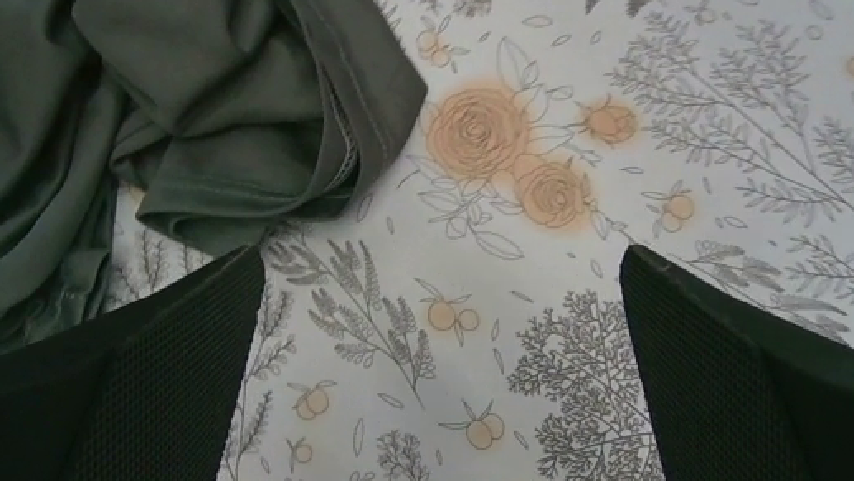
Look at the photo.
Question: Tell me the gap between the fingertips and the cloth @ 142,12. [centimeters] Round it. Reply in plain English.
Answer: The cloth @ 142,12 lies roughly 17cm from the fingertips.

